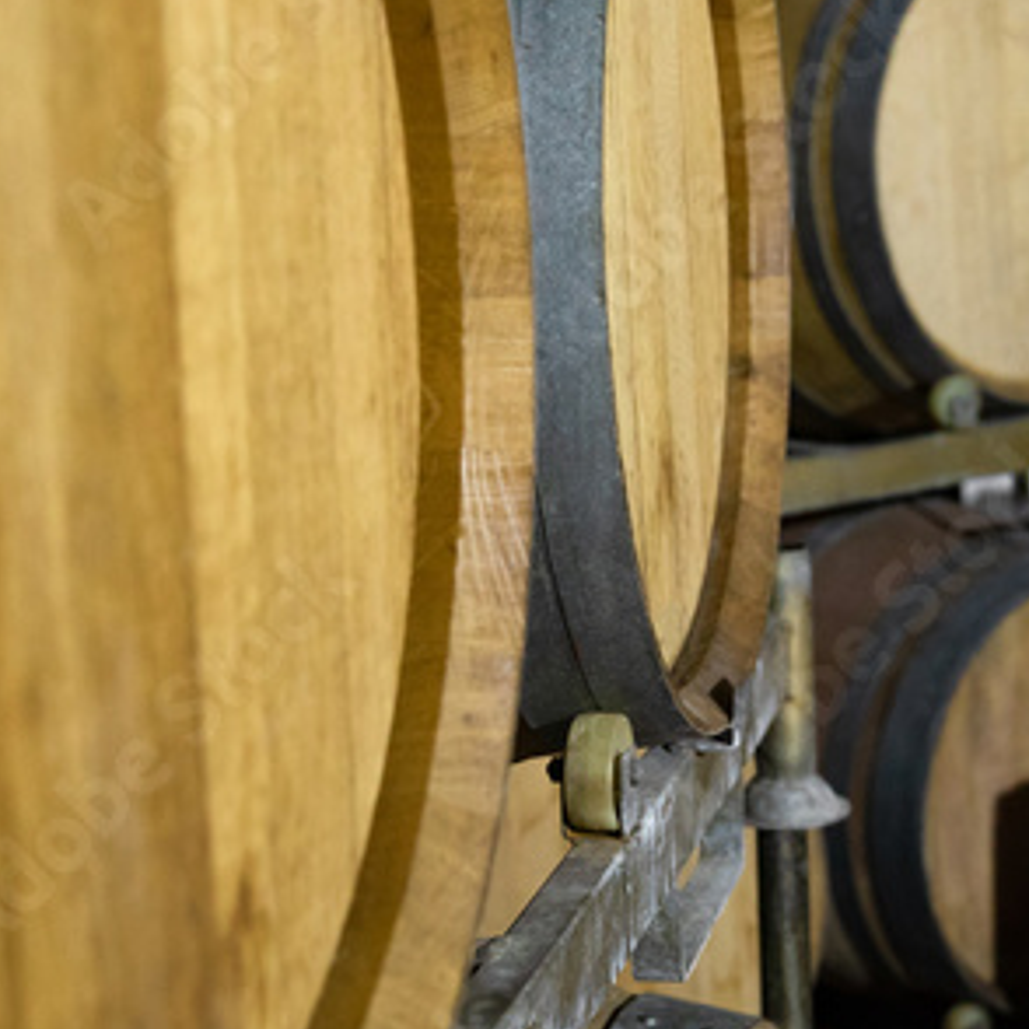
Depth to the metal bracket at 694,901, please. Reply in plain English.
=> The depth is 1.76 m.
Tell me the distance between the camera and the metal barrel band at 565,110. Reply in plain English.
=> That's 1.39 m.
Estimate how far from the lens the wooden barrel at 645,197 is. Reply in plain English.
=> It's 1.58 m away.
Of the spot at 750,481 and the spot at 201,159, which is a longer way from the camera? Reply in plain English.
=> That would be the spot at 750,481.
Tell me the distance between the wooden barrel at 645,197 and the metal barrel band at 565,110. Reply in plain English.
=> About 0.19 m apart.
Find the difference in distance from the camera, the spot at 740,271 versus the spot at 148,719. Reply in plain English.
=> 0.74 m behind.
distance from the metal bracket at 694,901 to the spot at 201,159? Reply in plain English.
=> 0.83 m
